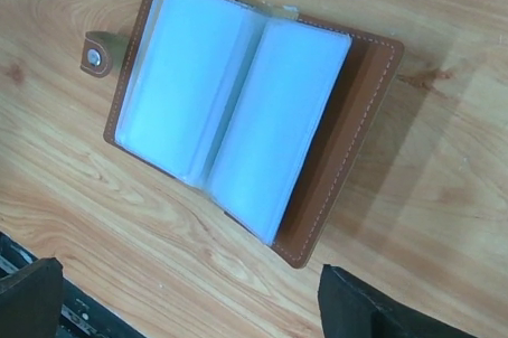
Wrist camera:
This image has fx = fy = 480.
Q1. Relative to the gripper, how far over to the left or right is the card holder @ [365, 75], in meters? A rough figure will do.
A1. Right: 0.07 meters

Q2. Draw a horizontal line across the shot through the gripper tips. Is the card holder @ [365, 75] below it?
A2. Nope

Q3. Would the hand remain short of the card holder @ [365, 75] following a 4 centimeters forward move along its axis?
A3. Yep

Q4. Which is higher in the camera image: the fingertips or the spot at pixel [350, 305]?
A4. The fingertips

